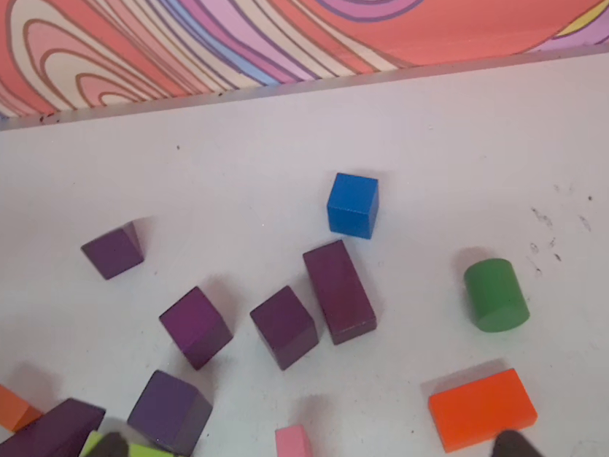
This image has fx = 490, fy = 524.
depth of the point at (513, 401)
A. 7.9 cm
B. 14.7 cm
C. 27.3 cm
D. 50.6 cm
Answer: C. 27.3 cm
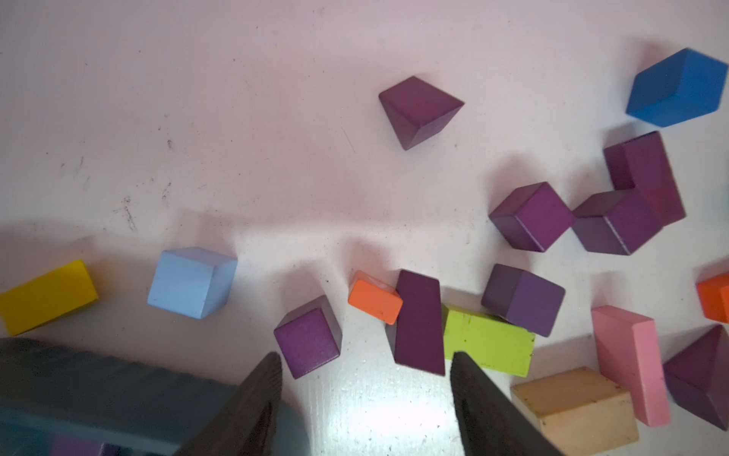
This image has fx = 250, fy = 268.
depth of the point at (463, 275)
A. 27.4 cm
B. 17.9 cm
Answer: B. 17.9 cm
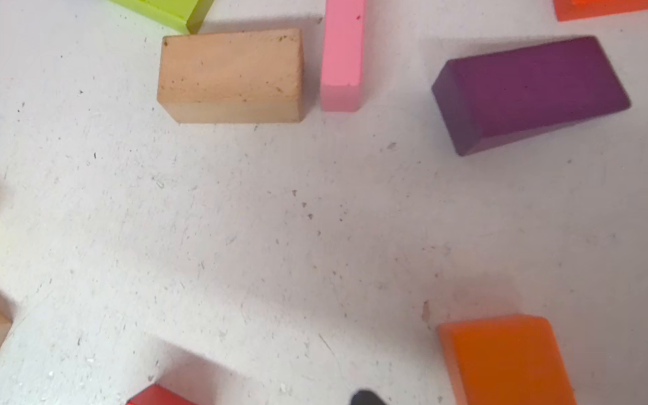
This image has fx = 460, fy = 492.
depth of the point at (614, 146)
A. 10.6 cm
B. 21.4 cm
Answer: B. 21.4 cm
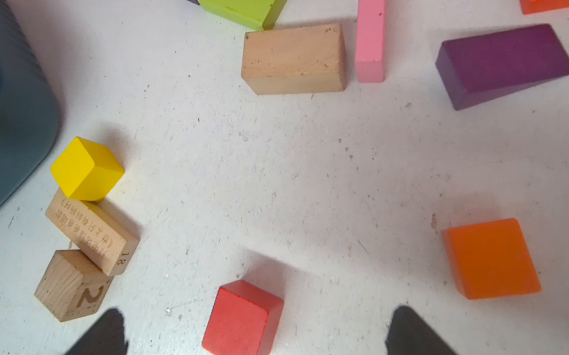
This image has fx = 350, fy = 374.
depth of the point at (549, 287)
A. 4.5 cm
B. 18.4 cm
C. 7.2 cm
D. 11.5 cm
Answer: B. 18.4 cm
